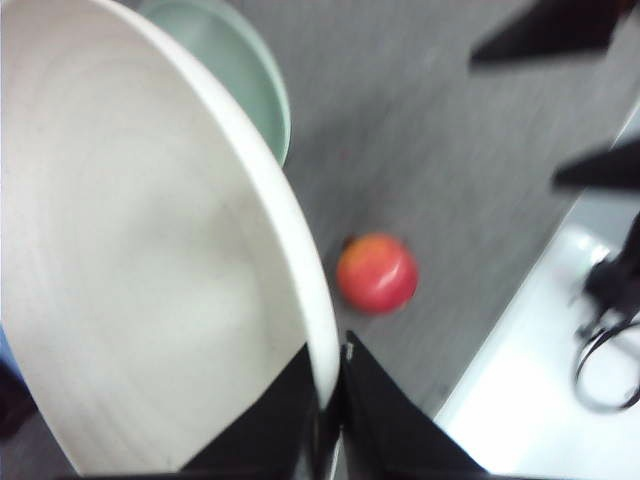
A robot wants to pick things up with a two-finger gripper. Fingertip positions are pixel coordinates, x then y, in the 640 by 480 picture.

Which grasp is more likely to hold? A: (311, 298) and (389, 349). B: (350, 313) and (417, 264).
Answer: B

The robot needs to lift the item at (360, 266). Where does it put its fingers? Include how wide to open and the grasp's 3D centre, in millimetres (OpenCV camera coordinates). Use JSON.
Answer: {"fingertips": [[336, 255], [415, 298]], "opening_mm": 90, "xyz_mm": [43, 38, 460]}

